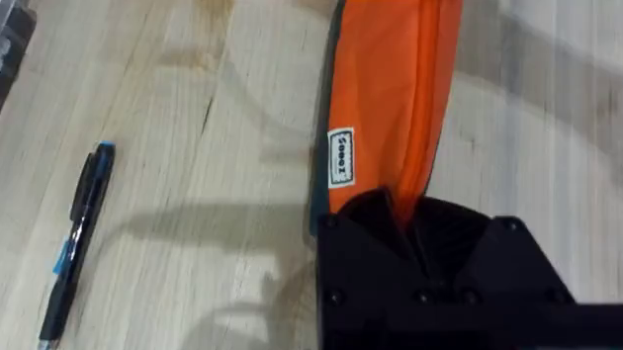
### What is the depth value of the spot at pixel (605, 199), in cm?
29.8 cm

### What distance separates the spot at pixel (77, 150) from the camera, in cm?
25.2 cm

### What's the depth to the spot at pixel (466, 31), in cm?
31.8 cm

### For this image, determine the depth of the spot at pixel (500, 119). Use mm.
302 mm

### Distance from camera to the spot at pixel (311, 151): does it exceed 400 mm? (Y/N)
N

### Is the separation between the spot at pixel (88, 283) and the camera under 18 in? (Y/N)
Y

